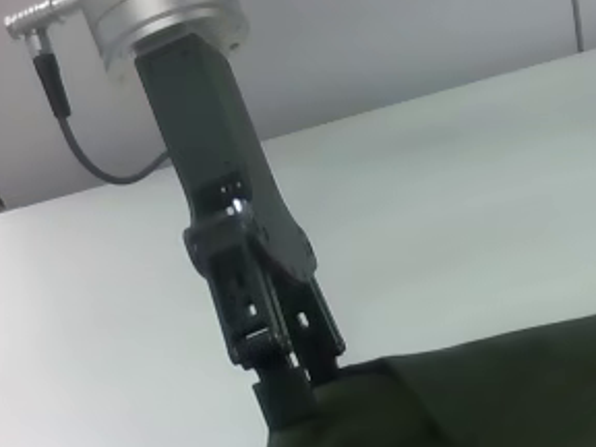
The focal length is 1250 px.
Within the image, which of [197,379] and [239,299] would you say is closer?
[239,299]

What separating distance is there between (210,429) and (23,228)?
0.971ft

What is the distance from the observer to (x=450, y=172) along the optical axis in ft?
2.336

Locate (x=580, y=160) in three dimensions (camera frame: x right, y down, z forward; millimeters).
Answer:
(155, -35, 684)

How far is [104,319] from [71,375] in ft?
0.165

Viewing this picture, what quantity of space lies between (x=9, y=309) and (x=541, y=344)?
311mm

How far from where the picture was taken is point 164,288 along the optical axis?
66.8 cm

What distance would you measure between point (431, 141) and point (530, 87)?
0.085m

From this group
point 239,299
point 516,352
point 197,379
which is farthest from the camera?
point 197,379

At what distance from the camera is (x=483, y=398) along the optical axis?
19.18 inches

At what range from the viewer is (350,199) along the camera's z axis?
71.3 centimetres

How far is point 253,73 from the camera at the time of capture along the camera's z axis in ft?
2.750

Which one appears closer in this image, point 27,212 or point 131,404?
point 131,404

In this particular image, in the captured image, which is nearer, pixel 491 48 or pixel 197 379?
pixel 197 379

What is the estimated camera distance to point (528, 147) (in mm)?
715

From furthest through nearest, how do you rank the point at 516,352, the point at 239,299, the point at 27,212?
the point at 27,212
the point at 516,352
the point at 239,299

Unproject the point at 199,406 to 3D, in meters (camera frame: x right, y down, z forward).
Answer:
(-0.043, 0.081, 0.554)

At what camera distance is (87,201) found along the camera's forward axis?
0.803 meters

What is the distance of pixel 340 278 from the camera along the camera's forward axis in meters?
0.630

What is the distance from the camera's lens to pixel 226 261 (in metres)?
0.439

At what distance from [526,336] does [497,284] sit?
0.070 m

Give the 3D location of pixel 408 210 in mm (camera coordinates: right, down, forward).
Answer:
(60, -8, 680)

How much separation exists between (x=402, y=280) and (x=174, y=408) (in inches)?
5.12
